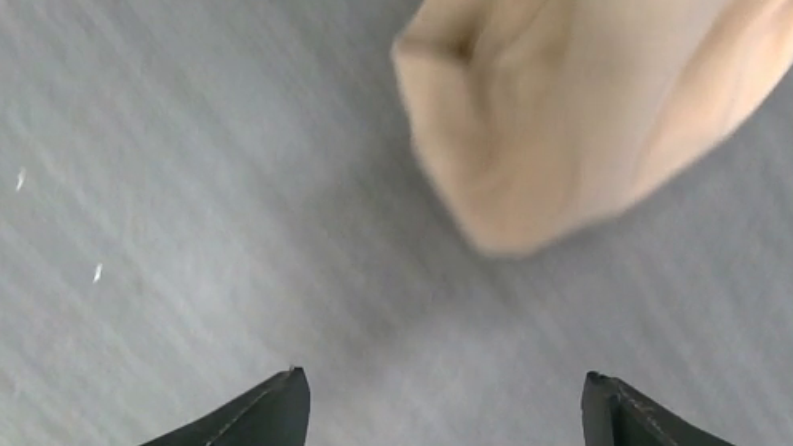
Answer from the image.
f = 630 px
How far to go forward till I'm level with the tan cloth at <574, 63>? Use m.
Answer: about 0.042 metres
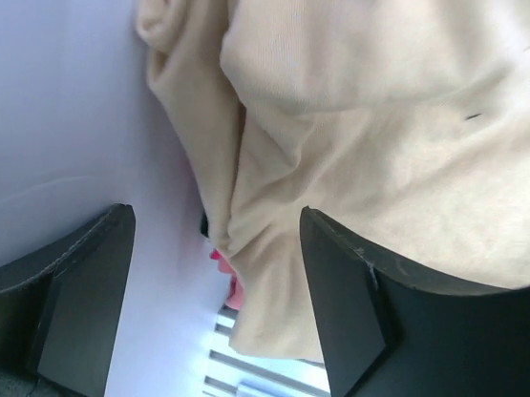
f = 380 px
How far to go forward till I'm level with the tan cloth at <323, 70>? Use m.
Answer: about 0.013 metres
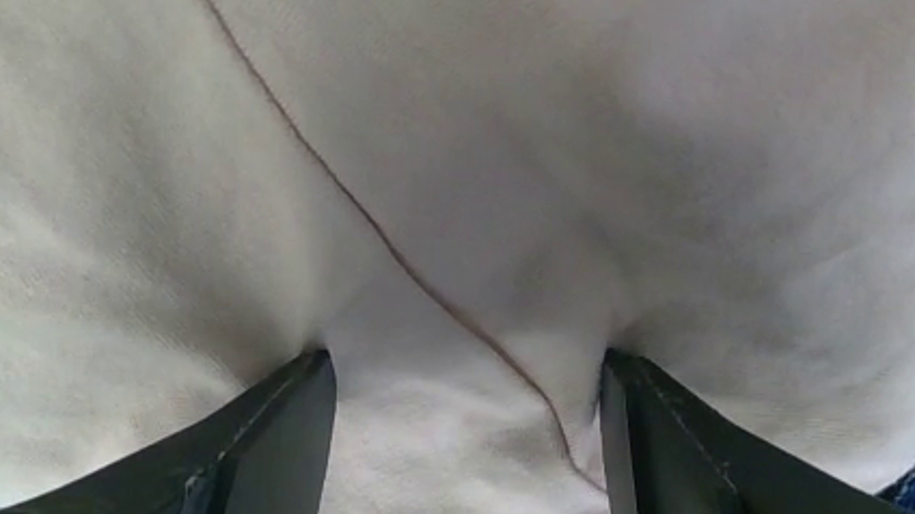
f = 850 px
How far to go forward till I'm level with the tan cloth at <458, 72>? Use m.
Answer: about 0.013 metres
